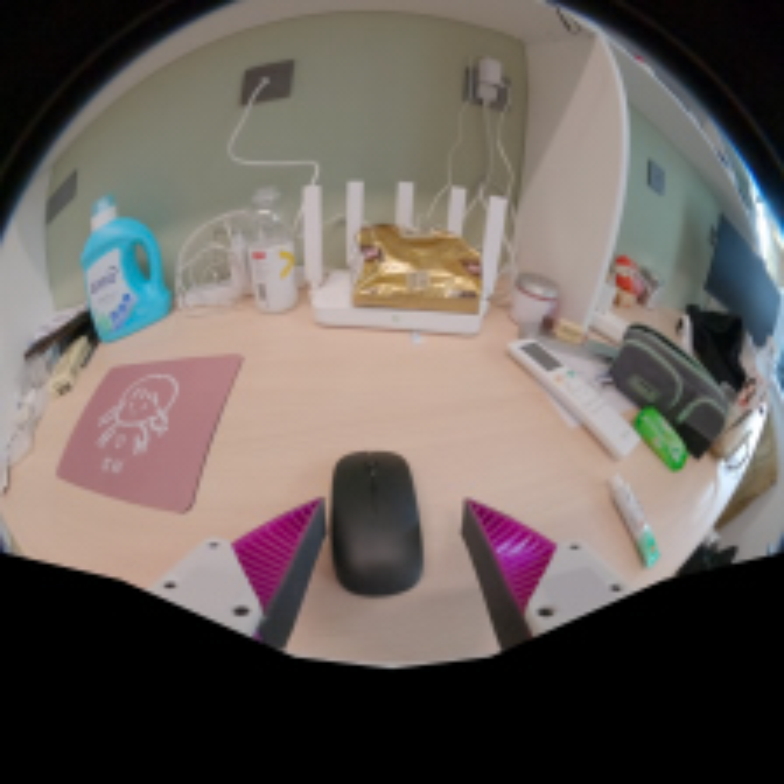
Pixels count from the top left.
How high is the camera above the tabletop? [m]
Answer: 0.206m
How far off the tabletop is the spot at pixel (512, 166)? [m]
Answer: 0.241m
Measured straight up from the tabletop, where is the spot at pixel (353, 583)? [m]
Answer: 0.018m
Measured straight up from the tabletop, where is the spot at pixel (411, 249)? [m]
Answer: 0.103m
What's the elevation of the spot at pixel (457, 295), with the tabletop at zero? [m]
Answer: 0.060m
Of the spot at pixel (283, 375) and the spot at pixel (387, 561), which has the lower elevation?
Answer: the spot at pixel (283, 375)
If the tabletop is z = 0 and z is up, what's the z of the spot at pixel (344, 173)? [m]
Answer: 0.195m
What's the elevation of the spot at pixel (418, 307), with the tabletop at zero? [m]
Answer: 0.040m
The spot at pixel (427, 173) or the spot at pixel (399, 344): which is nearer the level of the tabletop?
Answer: the spot at pixel (399, 344)
